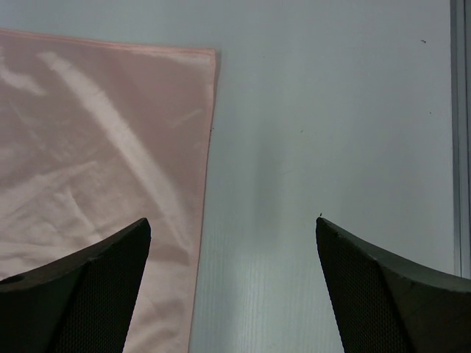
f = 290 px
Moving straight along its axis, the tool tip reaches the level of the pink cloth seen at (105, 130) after 7 in.
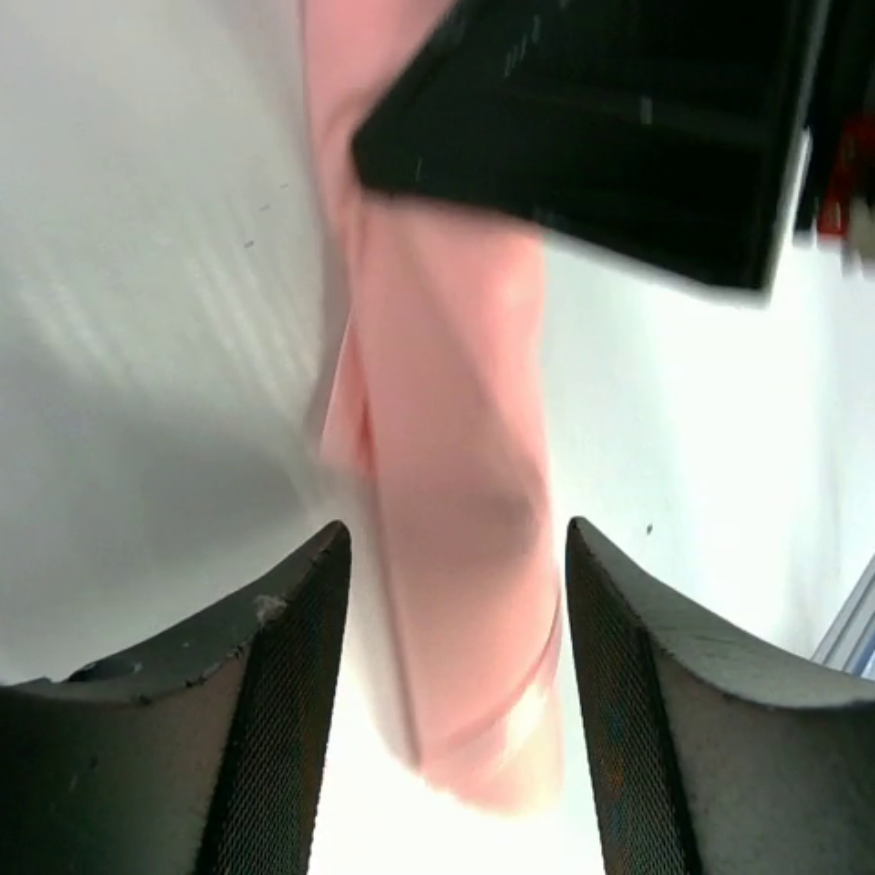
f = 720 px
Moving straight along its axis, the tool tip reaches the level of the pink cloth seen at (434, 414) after 1 in.
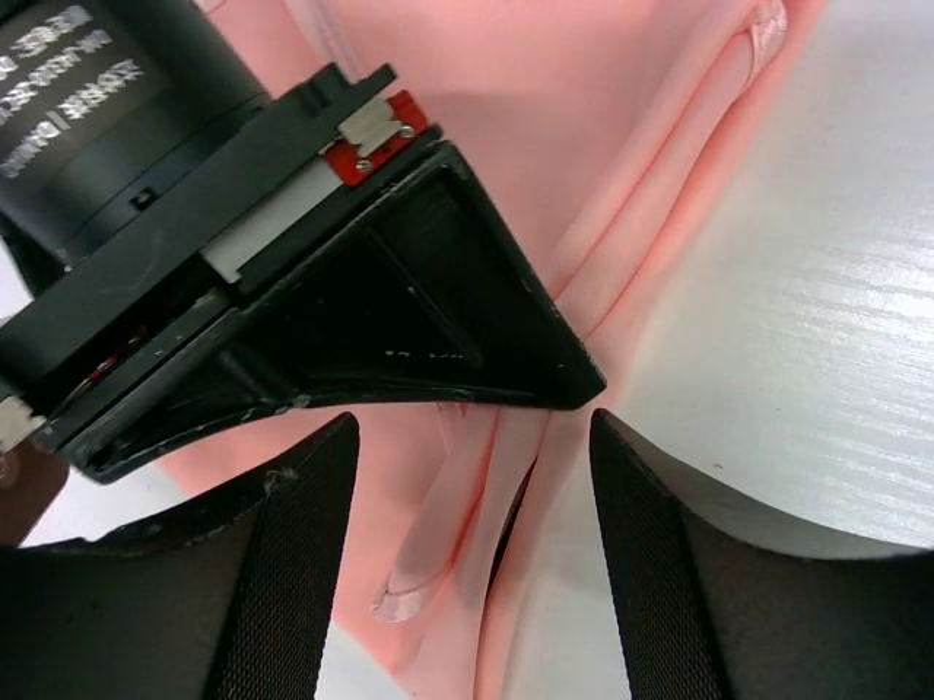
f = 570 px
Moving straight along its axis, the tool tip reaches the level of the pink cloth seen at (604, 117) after 3 in.
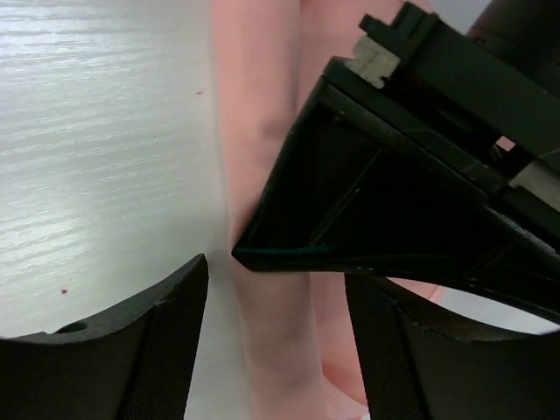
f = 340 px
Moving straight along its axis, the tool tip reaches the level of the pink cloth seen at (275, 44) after 2 in.
